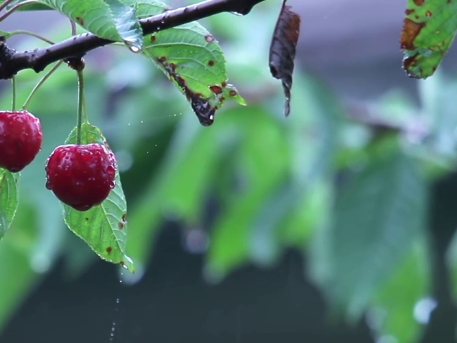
### From where this photo was taken, how far away is the point at x=86, y=168? Give it in millimetres.
421

### please estimate depth for the point at x=110, y=234
Give it in millimetres.
427

### I need to know: is the cherry seen at x=81, y=174 over 600 millimeters from the camera? Answer yes or no.
No

### Could you estimate how far the cherry stem seen at x=80, y=105 is from the camera? Give it in millimetres.
432

